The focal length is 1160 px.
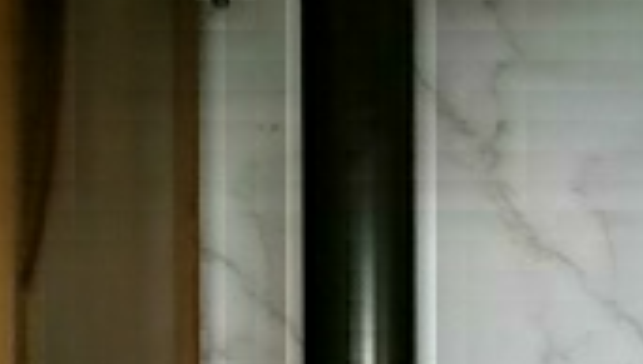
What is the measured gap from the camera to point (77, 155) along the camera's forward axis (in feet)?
0.67

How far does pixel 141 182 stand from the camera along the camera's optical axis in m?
0.25

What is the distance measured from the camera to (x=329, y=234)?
0.21 meters

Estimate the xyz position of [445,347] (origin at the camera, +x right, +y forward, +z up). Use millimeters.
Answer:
(31, 291, -42)

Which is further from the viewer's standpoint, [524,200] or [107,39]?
[524,200]

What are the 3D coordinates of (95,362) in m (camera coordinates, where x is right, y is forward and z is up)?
(-0.043, 0.216, -0.034)

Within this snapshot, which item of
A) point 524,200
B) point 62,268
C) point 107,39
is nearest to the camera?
point 62,268

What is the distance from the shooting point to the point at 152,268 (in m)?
0.26

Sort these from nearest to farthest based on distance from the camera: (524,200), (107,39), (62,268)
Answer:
(62,268) → (107,39) → (524,200)

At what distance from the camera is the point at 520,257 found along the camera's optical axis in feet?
0.95

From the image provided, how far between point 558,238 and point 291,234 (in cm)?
6.7

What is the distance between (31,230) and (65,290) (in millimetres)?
22

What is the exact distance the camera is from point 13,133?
0.574 feet

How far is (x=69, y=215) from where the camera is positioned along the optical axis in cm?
19.9

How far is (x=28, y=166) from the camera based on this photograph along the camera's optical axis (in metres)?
0.18

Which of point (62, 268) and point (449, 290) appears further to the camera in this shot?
point (449, 290)

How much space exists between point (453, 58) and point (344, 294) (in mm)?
103

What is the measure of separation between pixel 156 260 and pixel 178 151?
0.109ft

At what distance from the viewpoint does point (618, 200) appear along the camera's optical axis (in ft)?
0.94

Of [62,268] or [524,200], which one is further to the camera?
[524,200]

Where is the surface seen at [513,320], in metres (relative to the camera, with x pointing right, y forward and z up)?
(0.048, 0.289, -0.035)

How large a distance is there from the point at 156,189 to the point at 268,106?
51 mm

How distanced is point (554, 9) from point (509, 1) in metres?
0.01
